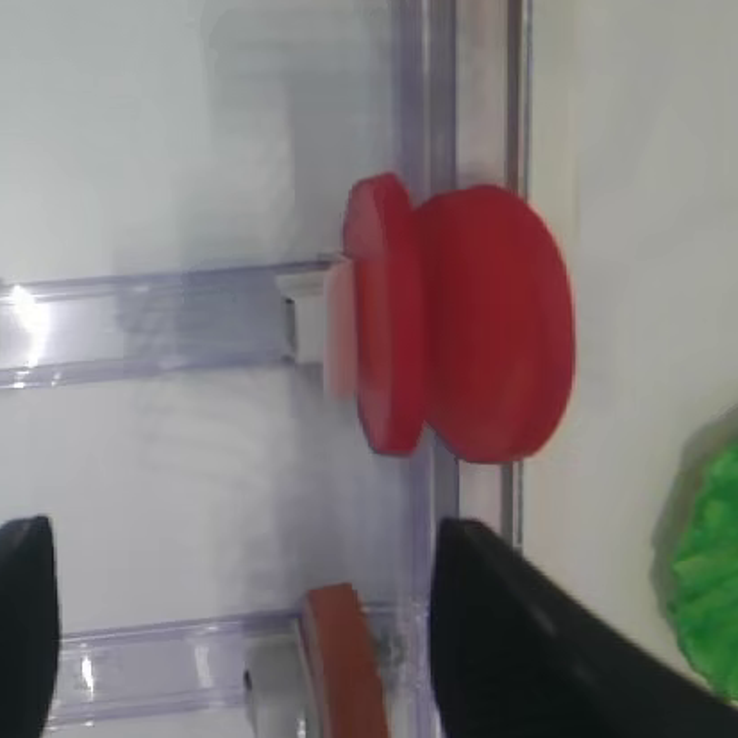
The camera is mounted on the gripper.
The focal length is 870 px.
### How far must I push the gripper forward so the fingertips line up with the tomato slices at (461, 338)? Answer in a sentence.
In the pointing direction, the distance still to close between the jaws and the tomato slices at (461, 338) is 11.4 cm.

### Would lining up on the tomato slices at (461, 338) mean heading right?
Yep.

